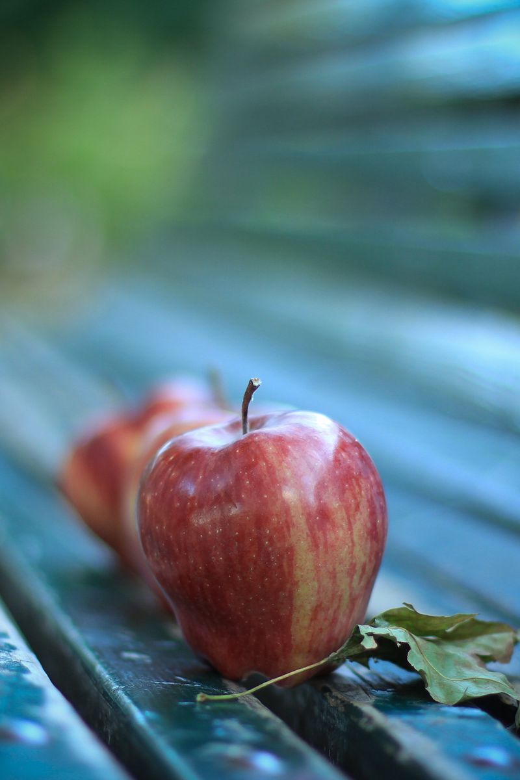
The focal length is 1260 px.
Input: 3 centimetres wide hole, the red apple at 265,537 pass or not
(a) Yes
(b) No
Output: b
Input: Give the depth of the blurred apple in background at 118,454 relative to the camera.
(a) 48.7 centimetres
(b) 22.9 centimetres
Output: a
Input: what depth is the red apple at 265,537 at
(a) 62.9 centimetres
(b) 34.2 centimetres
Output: b
